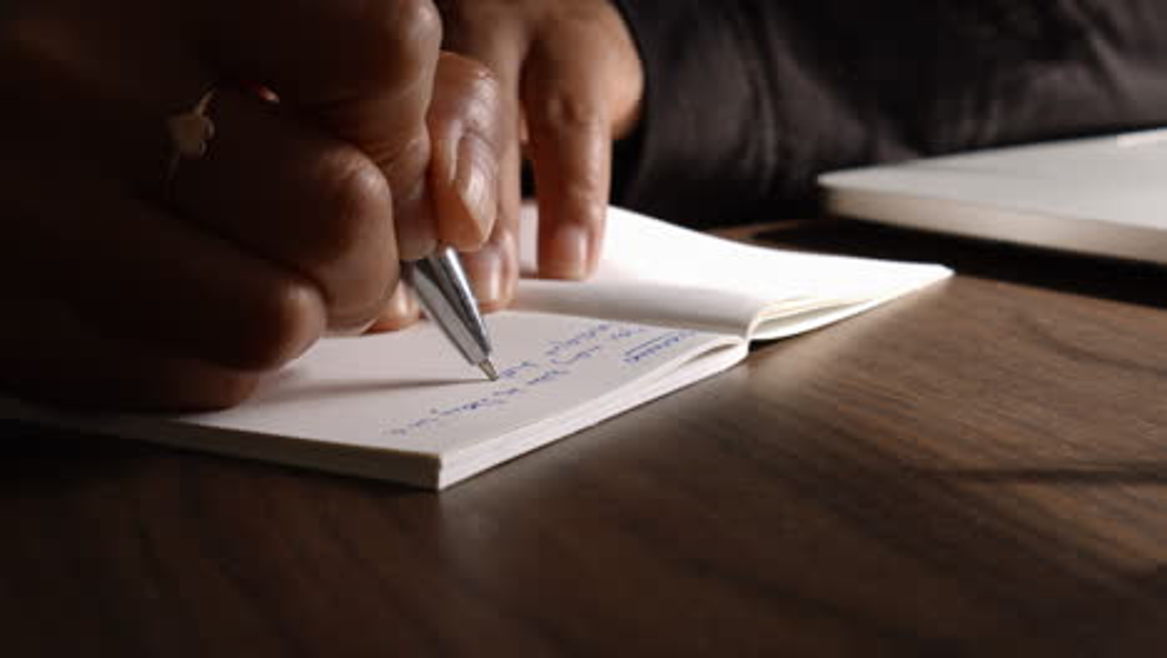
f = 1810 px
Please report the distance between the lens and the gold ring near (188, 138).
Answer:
32.7 cm
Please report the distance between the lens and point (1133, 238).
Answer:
44.0 cm
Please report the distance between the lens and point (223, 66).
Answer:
32.8 cm
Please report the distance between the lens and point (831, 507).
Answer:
30.7 cm
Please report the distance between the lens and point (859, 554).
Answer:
29.0 cm
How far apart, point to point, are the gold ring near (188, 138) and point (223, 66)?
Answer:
1.5 cm
